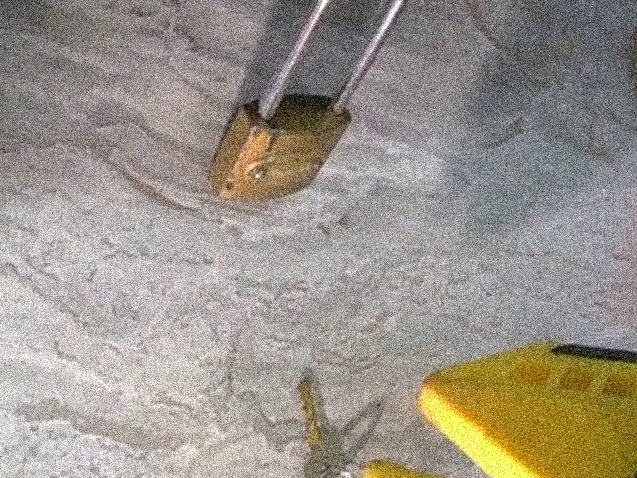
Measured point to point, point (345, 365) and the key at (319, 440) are two centimetres apart.
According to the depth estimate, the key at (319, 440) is twenty-three centimetres from the camera.
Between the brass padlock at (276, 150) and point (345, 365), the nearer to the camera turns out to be the brass padlock at (276, 150).
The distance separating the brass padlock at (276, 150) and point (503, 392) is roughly nine centimetres.
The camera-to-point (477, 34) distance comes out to twenty-six centimetres.
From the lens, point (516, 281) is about twenty-nine centimetres away.
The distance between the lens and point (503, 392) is twenty-two centimetres.
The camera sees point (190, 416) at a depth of twenty-one centimetres.
